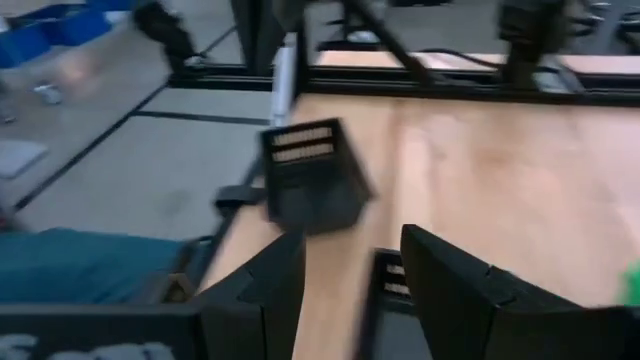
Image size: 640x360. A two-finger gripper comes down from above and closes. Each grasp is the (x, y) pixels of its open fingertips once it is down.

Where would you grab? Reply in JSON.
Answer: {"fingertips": [[337, 174], [367, 169]]}

